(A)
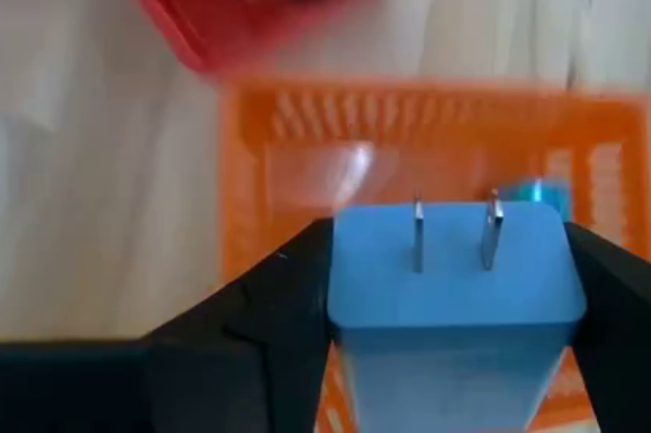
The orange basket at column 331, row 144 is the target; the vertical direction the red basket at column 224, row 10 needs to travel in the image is down.
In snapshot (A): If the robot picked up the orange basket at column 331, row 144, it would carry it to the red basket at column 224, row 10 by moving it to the left in the frame.
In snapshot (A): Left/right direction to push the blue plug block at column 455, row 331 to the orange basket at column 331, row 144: left.
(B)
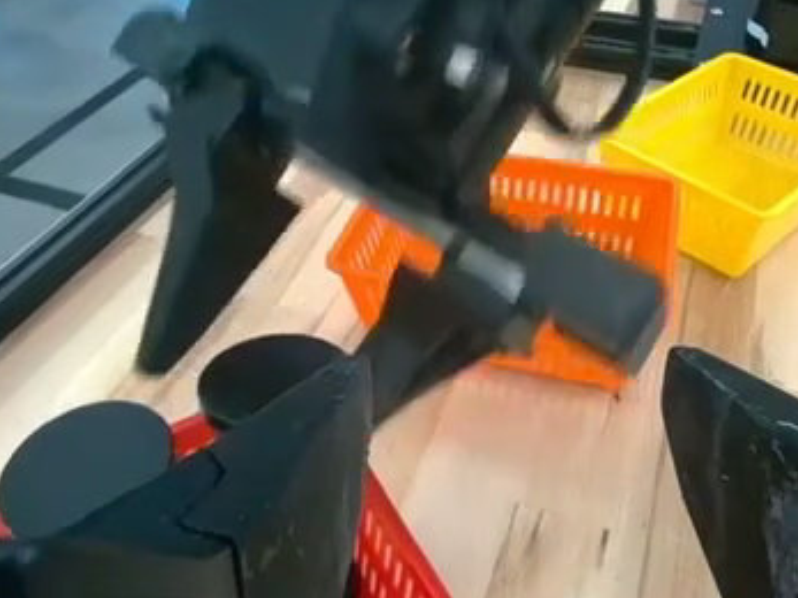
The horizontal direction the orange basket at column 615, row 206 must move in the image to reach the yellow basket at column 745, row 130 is right.
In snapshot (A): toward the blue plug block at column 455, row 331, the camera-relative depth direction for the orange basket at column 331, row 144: closer
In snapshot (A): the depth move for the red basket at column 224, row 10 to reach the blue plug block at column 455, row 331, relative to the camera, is closer
